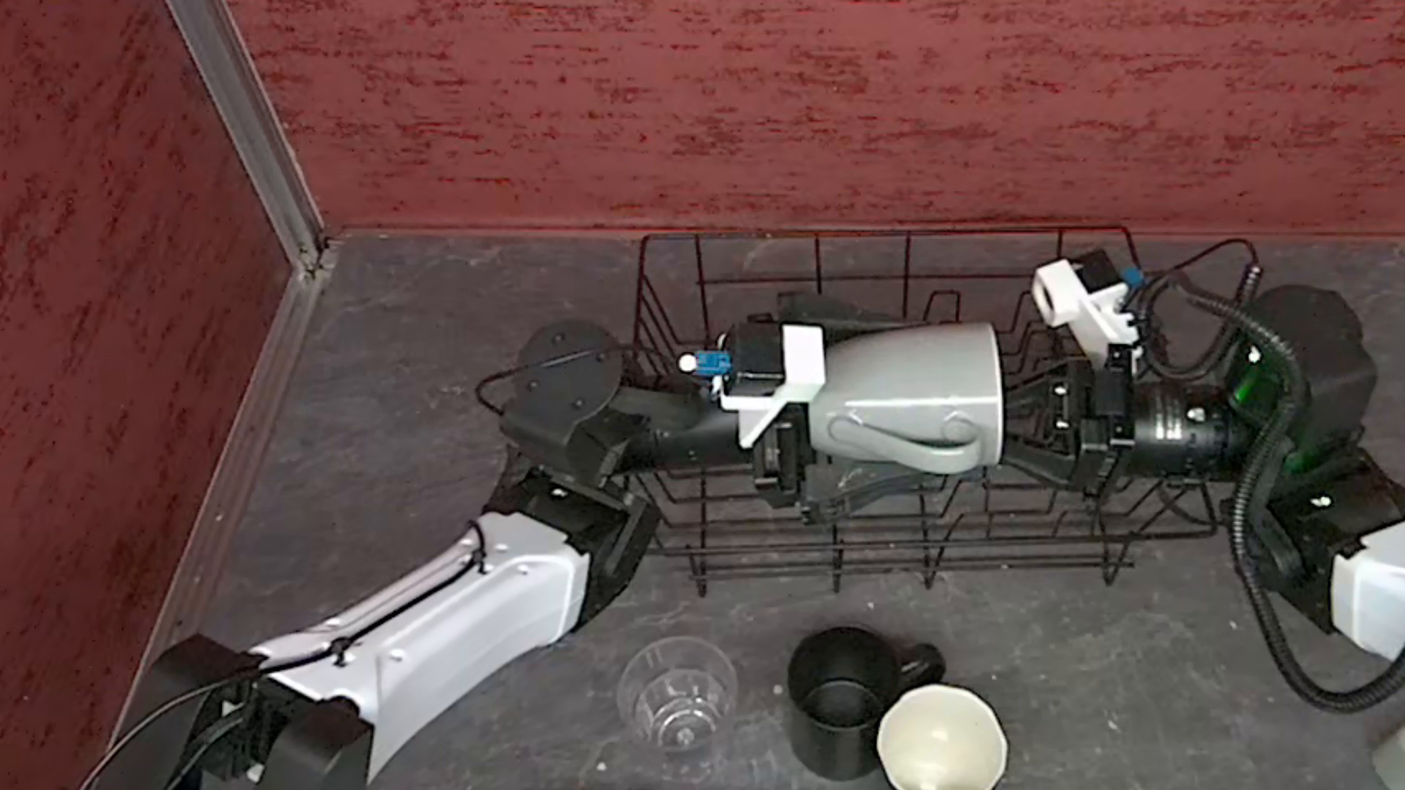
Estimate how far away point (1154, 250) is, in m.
1.31
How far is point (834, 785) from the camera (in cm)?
88.2
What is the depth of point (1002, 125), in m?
1.16
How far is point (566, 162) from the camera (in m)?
1.19
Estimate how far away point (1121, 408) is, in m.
0.65
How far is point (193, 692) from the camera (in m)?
0.44
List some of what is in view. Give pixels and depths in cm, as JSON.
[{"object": "clear glass cup", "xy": [678, 698], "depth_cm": 91.5}]
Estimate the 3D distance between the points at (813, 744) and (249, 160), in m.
0.78
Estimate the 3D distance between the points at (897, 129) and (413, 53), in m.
0.46
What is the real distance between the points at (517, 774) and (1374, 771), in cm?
63.7
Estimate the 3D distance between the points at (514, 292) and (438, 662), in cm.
70.7
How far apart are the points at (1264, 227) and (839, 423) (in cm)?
79.9
